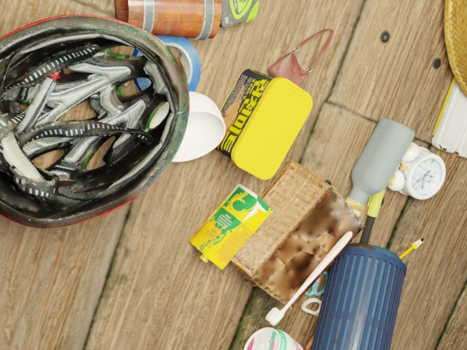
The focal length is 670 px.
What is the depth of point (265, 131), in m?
0.896
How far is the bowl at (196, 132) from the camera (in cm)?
88.8
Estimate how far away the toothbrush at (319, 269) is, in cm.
99.5
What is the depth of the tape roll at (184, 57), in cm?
88.1
